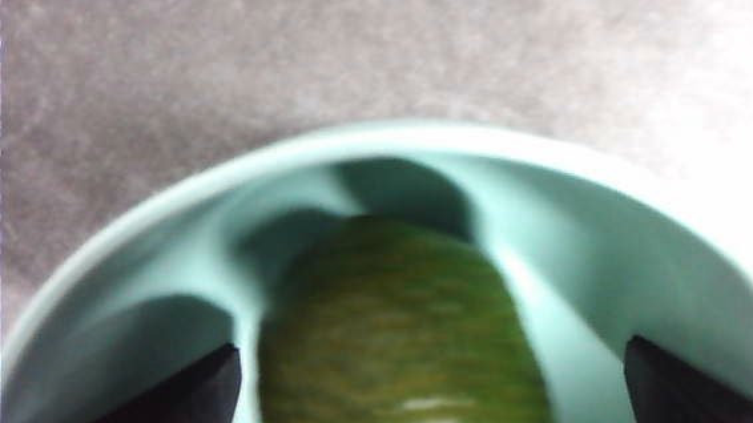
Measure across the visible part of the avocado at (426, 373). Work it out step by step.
Actual size ≈ 4.9 cm
Edges: (260, 373), (540, 373)
Size in the image = 540 − 260 = 280 px
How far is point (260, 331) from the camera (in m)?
0.108
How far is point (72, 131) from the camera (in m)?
0.123
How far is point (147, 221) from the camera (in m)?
0.117
